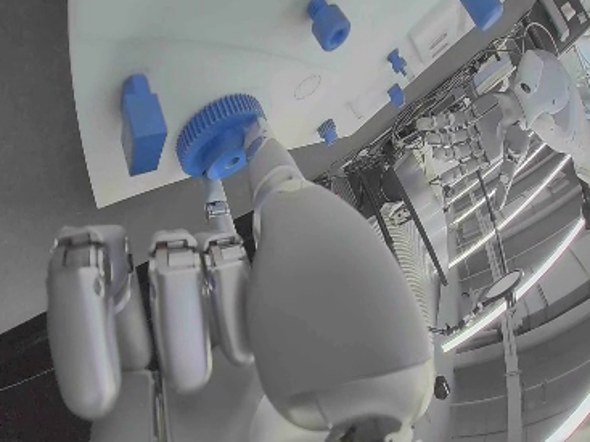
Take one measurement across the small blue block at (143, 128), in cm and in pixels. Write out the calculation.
Actual span ~ 3.1 cm
Endpoints: (141, 74), (146, 172)
Span in the image = sqrt((146 - 141)**2 + (172 - 74)**2) = 98 px
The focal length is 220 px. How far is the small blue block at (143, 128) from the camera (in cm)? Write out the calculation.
Depth = focal length * actual span / span in the image = 220 * 3.1 / 98 = 7.0 cm
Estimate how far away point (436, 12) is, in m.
0.124
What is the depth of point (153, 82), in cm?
7.6
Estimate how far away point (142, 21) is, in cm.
4.2
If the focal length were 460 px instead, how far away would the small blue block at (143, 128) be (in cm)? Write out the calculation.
Depth = focal length * actual span / span in the image = 460 * 3.1 / 98 = 14.6 cm
